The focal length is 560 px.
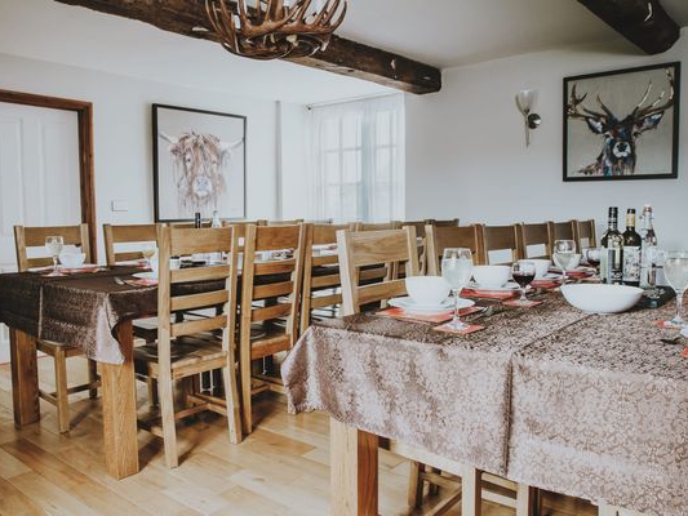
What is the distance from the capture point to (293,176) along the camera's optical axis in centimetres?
651

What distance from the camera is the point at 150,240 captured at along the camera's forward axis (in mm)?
3375

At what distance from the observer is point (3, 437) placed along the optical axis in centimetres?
263

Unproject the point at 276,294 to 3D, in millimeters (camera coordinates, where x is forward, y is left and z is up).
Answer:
(2644, 314, -172)

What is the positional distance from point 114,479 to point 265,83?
4.02 metres

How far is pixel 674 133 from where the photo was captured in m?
3.82

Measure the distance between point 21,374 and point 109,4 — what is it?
1852 mm

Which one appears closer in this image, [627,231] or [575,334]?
[575,334]

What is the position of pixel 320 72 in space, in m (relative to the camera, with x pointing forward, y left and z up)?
(4.98, 0.20, 1.63)

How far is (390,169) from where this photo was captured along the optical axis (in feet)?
19.4

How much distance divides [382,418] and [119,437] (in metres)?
1.41

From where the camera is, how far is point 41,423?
2803mm

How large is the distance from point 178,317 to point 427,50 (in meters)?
2.77

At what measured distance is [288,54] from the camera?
94.2 inches

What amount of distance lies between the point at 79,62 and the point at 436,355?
14.5 feet

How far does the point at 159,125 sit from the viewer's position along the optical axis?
5127mm

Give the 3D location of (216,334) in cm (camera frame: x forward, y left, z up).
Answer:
(294, 66, -40)

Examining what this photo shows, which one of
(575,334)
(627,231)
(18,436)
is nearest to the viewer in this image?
(575,334)

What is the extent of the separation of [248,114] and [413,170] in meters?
1.95

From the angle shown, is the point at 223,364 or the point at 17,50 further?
the point at 17,50

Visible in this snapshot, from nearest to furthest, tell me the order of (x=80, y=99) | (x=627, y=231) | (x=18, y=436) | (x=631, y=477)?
(x=631, y=477) < (x=627, y=231) < (x=18, y=436) < (x=80, y=99)

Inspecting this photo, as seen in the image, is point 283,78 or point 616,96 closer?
point 616,96

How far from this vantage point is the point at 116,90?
4.86 m
